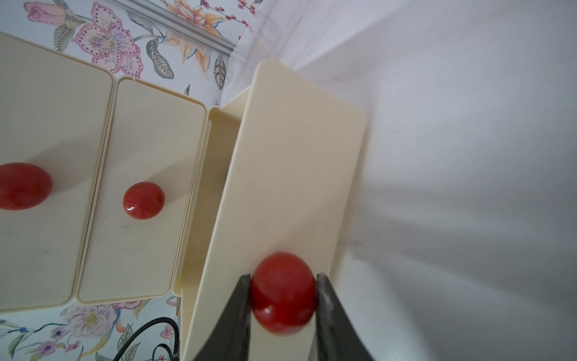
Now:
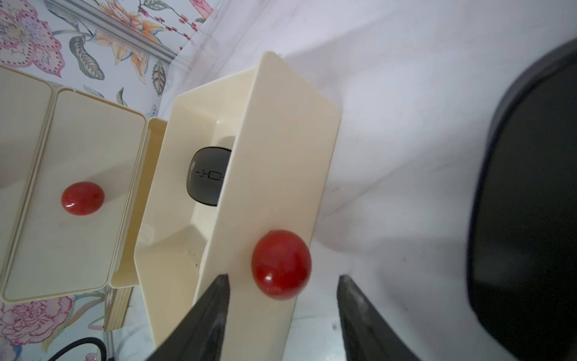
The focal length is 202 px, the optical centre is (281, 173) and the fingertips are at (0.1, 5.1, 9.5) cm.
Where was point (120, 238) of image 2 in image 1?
[181, 244]
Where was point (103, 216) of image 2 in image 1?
[164, 219]
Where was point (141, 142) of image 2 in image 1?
[201, 136]
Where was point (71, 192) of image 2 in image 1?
[132, 194]
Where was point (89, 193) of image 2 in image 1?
[148, 195]
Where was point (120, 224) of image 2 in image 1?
[181, 228]
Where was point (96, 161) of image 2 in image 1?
[158, 157]
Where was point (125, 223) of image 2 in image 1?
[186, 228]
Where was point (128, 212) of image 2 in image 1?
[189, 216]
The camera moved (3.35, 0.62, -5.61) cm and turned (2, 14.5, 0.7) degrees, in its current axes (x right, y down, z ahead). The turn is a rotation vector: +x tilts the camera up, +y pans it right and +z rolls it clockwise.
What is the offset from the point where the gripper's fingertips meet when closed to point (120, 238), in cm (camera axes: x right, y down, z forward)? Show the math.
Match in image 1: (181, 244)
Lens distortion: small
Without the rotation = (181, 244) rotated by (-2, -14.5, -0.7) degrees = (105, 268)
Parallax in y = 268 - 238 = 30 px
Pixels from centre = 268 - 173 = 95 px
Depth = (focal length * move down - pixels from centre * move ahead) / parallax = (202 * 0.62 - 95 * (-5.61)) / 30 = (125.24 - (-532.95)) / 30 = 658.19 / 30 = 21.9 cm
Right of the camera ~ -17.5 cm
Down from the camera ~ 6.6 cm
Offset = (right, down, depth) - fingertips = (-17.5, 6.6, 21.9) - (0.1, 5.1, 9.5) = (-17.6, 1.5, 12.4) cm
Between the fingers? no
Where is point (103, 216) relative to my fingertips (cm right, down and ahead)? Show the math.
Match in image 1: (164, 219)
Lens distortion: small
Without the rotation = (164, 219) rotated by (-2, -14.5, -0.7) degrees = (81, 239)
Parallax in y = 239 - 216 = 23 px
Pixels from centre = 239 - 173 = 66 px
Depth = (focal length * move down - pixels from centre * move ahead) / parallax = (202 * 0.62 - 66 * (-5.61)) / 23 = (125.24 - (-370.26)) / 23 = 495.5 / 23 = 21.5 cm
Right of the camera ~ -19.1 cm
Down from the camera ~ 4.3 cm
Offset = (right, down, depth) - fingertips = (-19.1, 4.3, 21.5) - (0.1, 5.1, 9.5) = (-19.2, -0.8, 12.0) cm
Between the fingers? no
